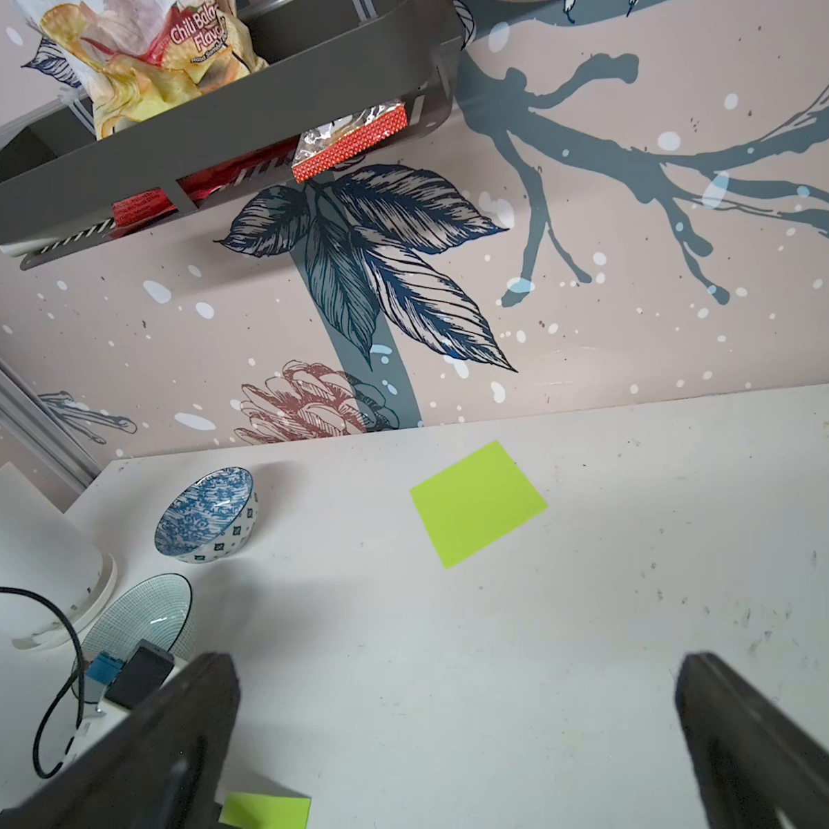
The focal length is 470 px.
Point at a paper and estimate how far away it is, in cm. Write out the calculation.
Location: (481, 496)
Opposite edges: (427, 530), (524, 475)
Apparent size = sqrt((524 - 427)**2 + (530 - 475)**2) = 112 px
Physical size ~ 11.8 cm
Distance = focal length * physical size / apparent size = 470 * 11.8 / 112 = 49.5 cm
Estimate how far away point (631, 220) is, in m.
0.465
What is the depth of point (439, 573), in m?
0.449
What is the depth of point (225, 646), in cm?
45.8
